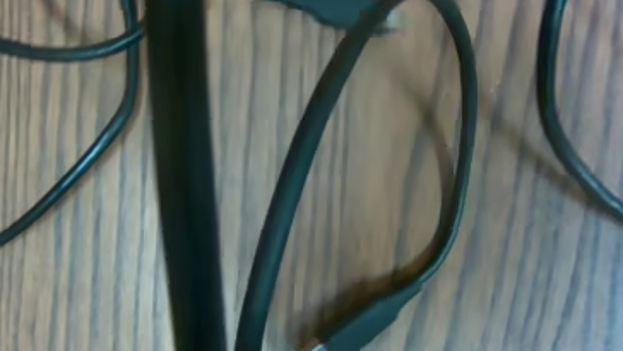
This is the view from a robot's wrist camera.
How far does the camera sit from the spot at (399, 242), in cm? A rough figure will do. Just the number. 19
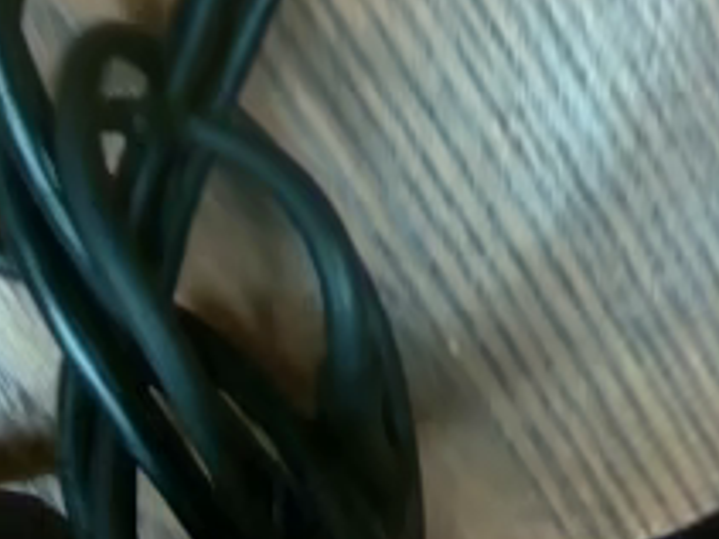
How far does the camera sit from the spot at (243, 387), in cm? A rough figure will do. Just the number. 12
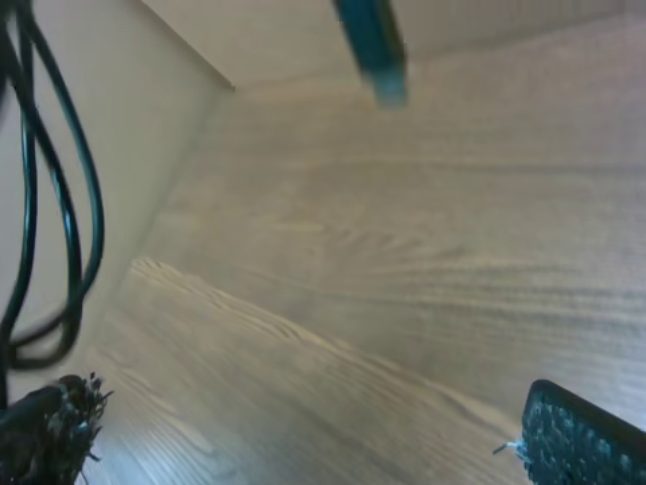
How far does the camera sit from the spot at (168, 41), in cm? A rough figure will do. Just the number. 84
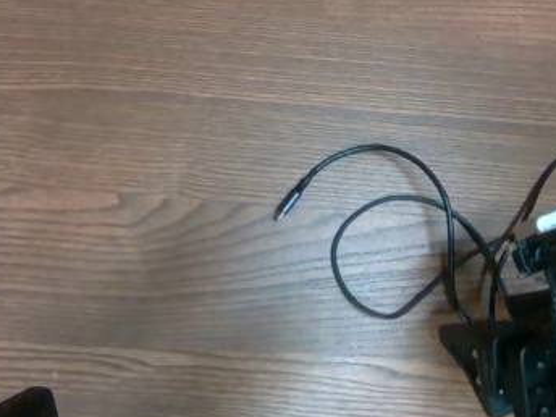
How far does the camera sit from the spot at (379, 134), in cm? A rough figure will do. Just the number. 46
